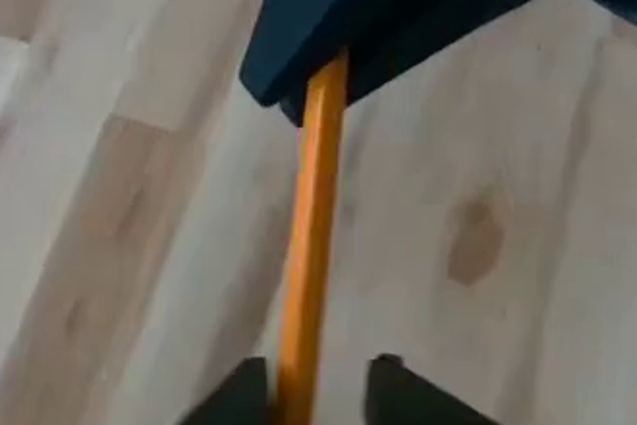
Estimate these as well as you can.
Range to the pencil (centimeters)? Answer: 10.3 cm.
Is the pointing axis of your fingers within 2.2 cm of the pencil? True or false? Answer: False.
